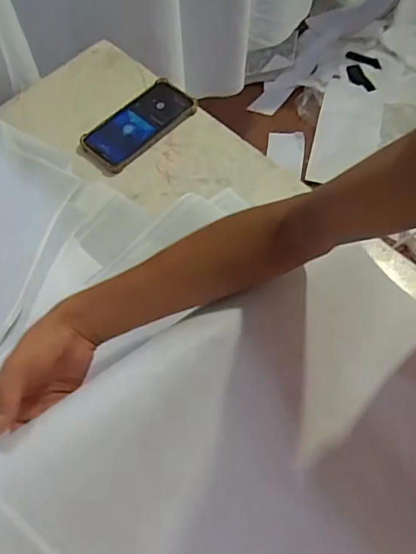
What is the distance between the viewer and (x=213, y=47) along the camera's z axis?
121.7 cm

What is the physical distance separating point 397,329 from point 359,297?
58mm

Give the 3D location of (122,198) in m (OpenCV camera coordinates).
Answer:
(-0.117, -0.096, 0.634)

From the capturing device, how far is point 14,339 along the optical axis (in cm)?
53.5

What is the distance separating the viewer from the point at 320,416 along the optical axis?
1.522 ft

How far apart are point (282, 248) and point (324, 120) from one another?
1.497 m

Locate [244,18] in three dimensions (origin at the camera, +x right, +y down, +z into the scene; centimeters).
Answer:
(8.0, -60.4, 122.7)

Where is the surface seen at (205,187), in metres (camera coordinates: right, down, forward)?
(-0.007, -0.112, 0.647)

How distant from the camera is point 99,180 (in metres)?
0.652

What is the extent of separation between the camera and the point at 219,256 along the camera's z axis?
43.0 centimetres

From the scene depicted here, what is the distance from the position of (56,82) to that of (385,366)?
25.03 inches

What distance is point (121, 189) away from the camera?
64.1cm

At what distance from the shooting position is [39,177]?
652 mm

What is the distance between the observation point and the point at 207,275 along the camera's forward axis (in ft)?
1.422

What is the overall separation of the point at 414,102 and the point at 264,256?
1.668 metres

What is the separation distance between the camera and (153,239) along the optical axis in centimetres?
60.0

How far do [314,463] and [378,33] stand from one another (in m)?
2.035

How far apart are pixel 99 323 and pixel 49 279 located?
187 millimetres
